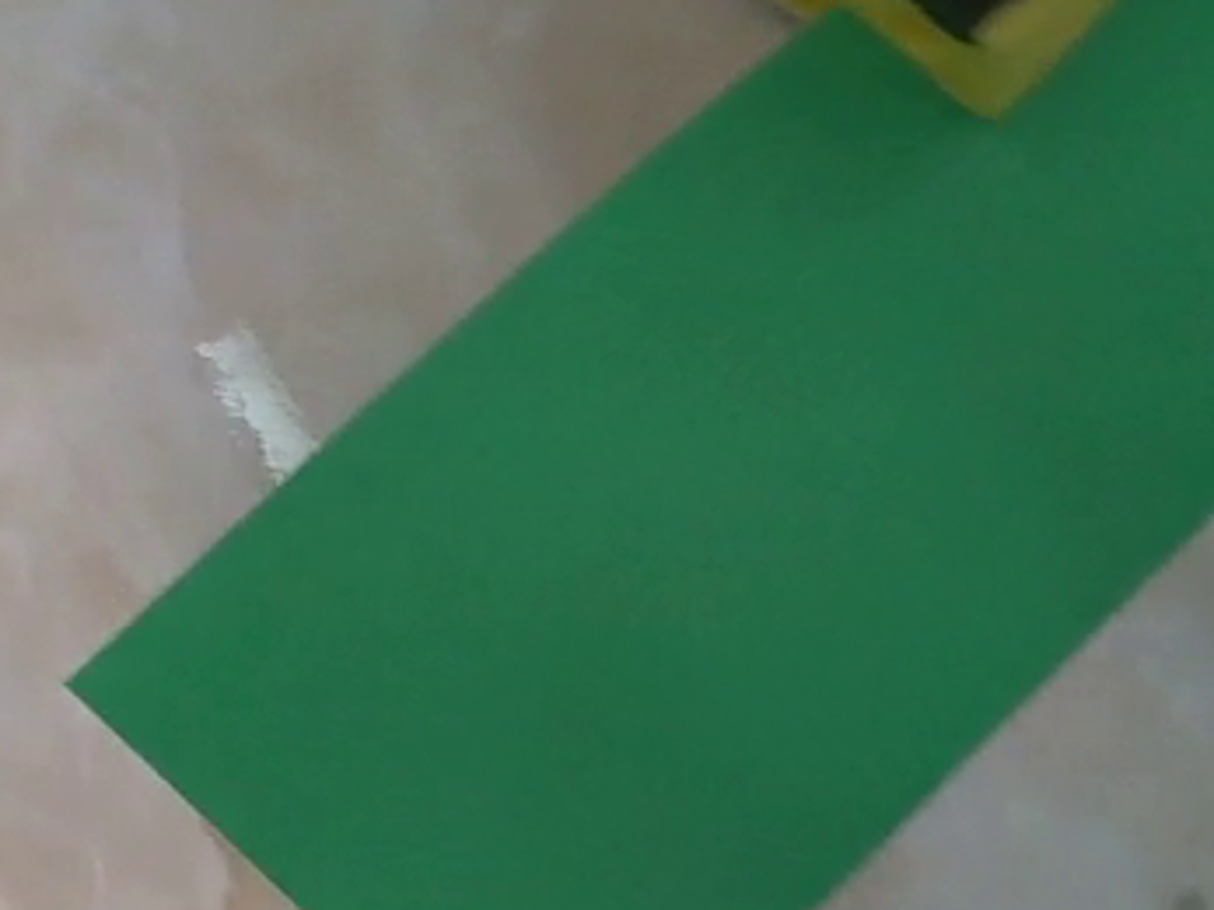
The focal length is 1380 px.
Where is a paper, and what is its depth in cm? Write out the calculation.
Location: (652, 600)
Opposite edges: (632, 177), (1071, 647)
Apparent size = √((1071 - 632)² + (647 - 177)²) = 643 px
True size ≈ 9.3 cm
Distance from the camera = focal length × true size / apparent size = 1380 × 9.3 / 643 = 20.0 cm
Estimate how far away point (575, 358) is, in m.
0.189
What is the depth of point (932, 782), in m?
0.199
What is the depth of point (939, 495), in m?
0.196
